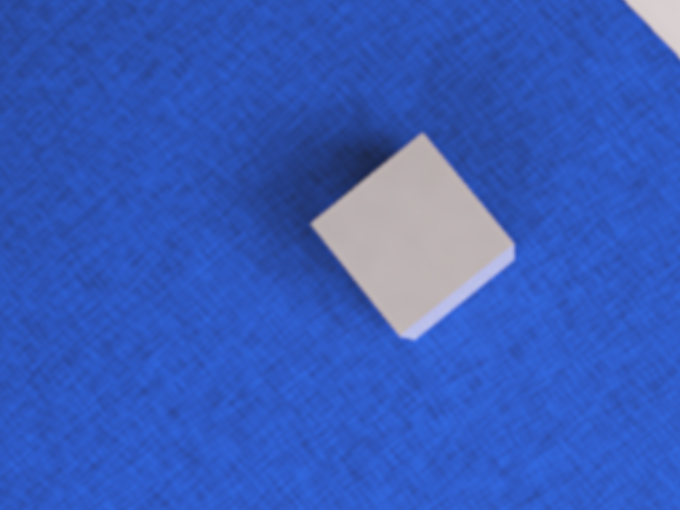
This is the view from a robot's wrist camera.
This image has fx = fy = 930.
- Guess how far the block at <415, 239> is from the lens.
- 35.7 centimeters
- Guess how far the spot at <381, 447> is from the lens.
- 40.6 centimeters
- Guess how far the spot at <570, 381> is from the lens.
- 39.4 centimeters
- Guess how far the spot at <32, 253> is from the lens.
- 44.6 centimeters
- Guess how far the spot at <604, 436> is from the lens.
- 38.9 centimeters
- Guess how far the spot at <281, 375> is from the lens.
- 41.8 centimeters
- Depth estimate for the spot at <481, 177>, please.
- 41.1 centimeters
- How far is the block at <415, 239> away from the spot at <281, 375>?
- 10.2 centimeters
